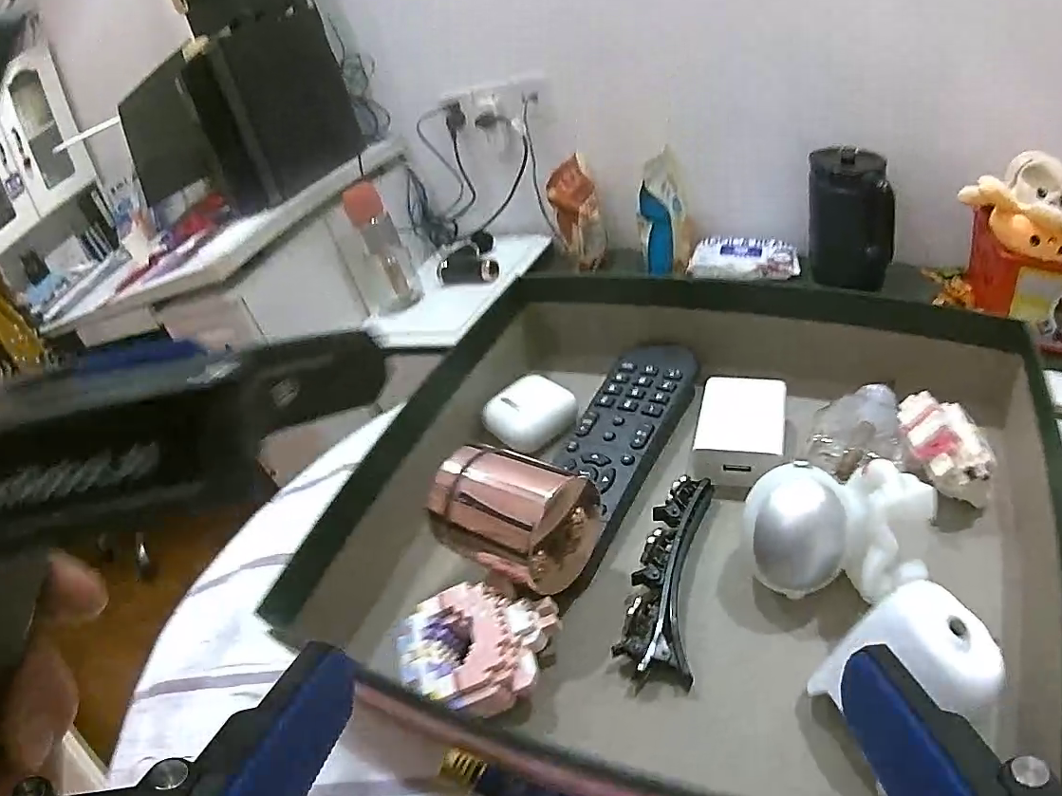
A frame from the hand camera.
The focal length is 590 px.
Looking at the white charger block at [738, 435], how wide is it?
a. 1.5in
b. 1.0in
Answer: a
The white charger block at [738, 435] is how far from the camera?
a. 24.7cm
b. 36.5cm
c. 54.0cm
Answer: a
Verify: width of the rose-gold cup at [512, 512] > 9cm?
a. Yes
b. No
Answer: b
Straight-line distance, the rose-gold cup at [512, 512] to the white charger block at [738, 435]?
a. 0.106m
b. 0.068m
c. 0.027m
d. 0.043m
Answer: a
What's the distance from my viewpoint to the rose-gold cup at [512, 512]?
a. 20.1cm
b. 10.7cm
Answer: a
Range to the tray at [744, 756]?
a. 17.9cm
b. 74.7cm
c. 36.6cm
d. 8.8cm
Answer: a
